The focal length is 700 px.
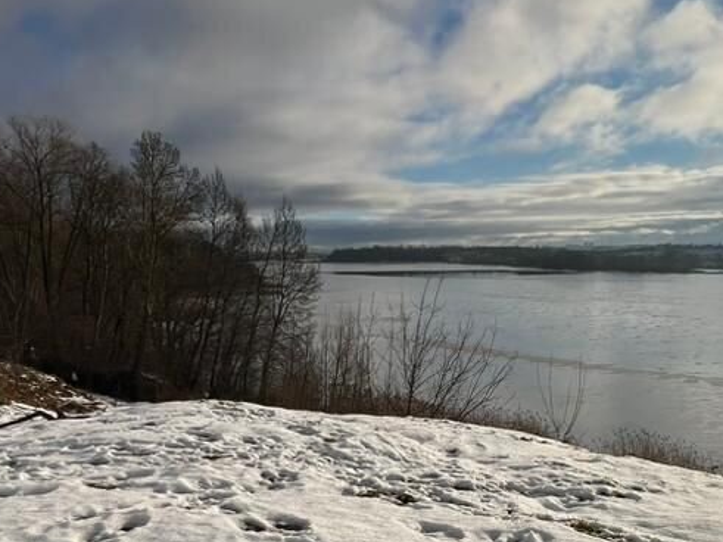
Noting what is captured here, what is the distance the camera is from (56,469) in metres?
5.82

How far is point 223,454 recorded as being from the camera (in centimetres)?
624

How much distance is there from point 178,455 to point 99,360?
24.3m

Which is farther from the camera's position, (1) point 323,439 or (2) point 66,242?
(2) point 66,242

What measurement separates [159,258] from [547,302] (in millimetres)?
39474

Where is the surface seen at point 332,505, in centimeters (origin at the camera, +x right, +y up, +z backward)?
(-16, -166, -483)

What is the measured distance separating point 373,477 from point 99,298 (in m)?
28.3

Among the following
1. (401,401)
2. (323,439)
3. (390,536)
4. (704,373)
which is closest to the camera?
(390,536)

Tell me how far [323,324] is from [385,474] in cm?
2434

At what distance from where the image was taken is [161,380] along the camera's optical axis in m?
27.1

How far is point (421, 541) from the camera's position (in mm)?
4129

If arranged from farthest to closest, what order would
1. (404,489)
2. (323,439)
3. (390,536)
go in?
(323,439)
(404,489)
(390,536)

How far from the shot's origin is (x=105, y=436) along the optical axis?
22.5ft

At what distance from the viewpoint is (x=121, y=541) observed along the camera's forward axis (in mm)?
4097

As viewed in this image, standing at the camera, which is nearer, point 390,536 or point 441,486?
point 390,536

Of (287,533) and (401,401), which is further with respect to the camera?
(401,401)

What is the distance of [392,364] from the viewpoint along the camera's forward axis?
70.0ft

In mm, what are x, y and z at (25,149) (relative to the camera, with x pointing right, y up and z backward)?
(-13732, 4849, -33008)

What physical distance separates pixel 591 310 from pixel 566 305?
15.0 ft

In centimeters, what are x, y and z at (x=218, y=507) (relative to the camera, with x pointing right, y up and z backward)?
(-89, -160, -475)

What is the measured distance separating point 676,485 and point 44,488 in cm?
520

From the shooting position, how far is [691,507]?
5.20m

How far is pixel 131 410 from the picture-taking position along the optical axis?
8.80 meters
